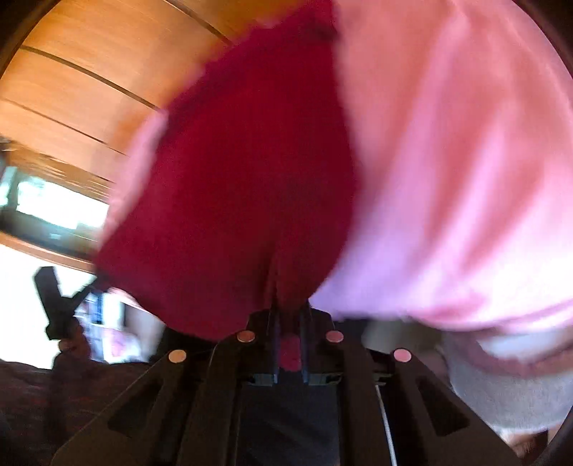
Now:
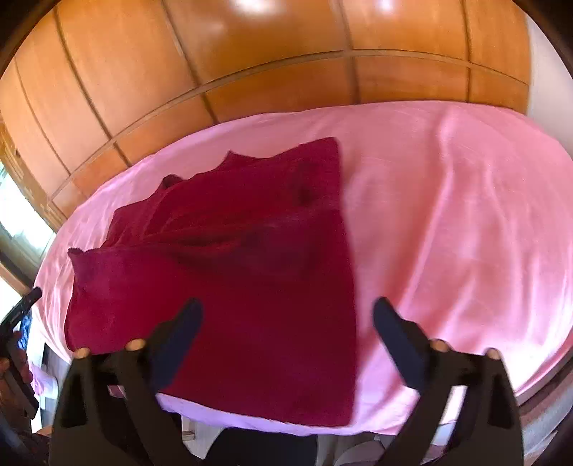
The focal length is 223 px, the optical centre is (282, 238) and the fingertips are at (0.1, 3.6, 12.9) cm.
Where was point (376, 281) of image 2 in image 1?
[387, 92]
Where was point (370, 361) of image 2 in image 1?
[396, 183]
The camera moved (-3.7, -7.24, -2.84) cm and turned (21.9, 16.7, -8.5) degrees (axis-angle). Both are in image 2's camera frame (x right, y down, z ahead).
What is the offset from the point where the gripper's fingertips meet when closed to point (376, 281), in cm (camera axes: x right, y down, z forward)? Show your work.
Same point in image 1: (387, 92)
Lens distortion: too large to triangulate
Depth ~ 18.5 cm
Right of the camera ~ 8.4 cm
Down from the camera ~ 3.8 cm
From the fingertips = (right, down, depth) - fingertips = (8.4, 3.8, 18.5) - (0.1, 3.6, 12.9) = (8.3, 0.2, 5.6) cm
Would closing now pinch that exact spot? no
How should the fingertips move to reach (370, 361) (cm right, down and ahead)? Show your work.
Same point in image 1: (396, 183)
Lens distortion: too large to triangulate
Depth ~ 14.3 cm
Right of the camera ~ 6.8 cm
Down from the camera ~ 9.5 cm
From the fingertips = (right, down, depth) - fingertips = (6.8, 9.5, 14.3) - (0.1, 3.6, 12.9) = (6.7, 5.9, 1.4) cm
Would closing now pinch that exact spot? no
